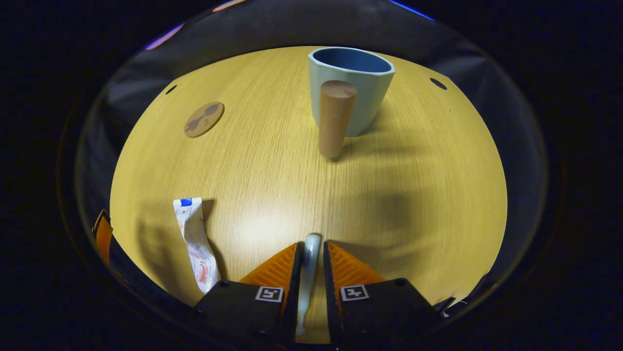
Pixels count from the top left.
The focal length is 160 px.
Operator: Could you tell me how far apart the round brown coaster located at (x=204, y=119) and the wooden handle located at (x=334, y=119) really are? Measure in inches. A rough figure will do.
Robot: 9 in or so.
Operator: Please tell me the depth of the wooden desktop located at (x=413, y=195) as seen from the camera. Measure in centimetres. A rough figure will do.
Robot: That's 15 cm.
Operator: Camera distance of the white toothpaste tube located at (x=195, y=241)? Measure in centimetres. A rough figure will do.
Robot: The white toothpaste tube located at (x=195, y=241) sits about 12 cm away.
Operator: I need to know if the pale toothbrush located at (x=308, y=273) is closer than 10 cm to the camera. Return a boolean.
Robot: False
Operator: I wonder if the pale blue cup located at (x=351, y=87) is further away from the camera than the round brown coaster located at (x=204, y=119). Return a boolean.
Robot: False
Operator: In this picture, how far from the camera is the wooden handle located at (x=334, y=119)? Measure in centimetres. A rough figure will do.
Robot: 9 cm, roughly.
